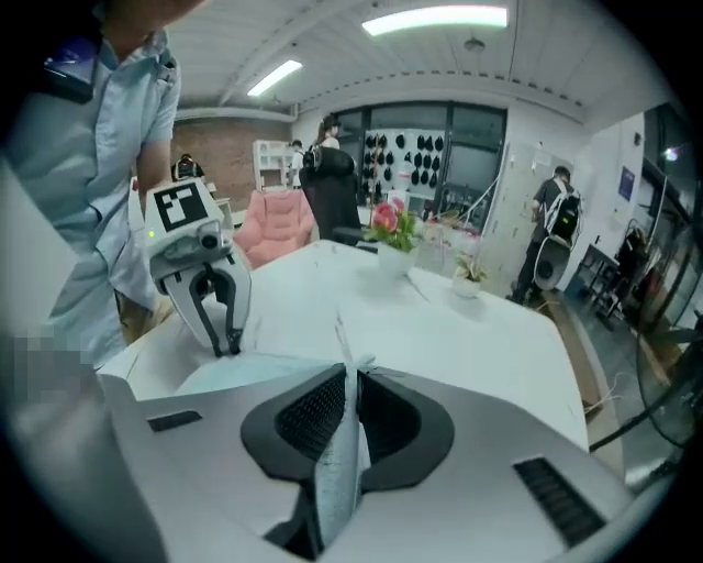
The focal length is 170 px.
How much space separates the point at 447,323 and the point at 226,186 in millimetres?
4376

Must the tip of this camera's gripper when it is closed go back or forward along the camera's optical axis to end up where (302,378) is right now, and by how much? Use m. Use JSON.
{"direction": "back", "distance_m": 0.022}

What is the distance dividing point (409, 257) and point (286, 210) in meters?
1.539

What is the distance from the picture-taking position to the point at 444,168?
7.507 feet

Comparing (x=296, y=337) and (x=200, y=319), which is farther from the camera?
(x=296, y=337)

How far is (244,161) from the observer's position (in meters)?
2.798

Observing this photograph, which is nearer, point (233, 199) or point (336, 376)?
point (336, 376)

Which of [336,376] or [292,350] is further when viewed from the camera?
[292,350]

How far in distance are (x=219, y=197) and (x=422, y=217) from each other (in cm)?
415.4

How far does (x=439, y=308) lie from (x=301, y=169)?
0.942 meters

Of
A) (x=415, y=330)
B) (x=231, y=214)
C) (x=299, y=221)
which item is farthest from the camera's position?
(x=231, y=214)

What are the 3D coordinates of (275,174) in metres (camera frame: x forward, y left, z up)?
(3.398, 1.888, 2.700)

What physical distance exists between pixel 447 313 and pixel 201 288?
37.3 centimetres

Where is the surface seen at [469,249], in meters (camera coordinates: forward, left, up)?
(2.081, -1.685, 0.518)

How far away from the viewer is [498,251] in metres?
1.830

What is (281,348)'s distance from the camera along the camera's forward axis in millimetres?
201

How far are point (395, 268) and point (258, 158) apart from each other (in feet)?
14.542

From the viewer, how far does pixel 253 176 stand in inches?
121.39

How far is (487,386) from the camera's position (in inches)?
6.30

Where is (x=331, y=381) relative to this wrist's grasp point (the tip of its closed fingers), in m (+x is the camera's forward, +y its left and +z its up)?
(-0.016, 0.006, -0.004)

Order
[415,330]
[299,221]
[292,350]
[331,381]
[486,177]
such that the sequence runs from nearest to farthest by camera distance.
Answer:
[331,381], [292,350], [415,330], [299,221], [486,177]

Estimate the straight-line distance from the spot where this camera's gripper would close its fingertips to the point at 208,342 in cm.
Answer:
14.6

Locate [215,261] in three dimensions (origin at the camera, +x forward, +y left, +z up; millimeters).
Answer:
(167, 166, 29)

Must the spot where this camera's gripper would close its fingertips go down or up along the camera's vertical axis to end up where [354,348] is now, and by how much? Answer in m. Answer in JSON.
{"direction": "down", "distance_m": 0.030}

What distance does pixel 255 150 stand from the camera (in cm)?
283.0

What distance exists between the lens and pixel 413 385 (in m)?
0.073

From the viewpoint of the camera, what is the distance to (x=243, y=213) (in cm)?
311.9
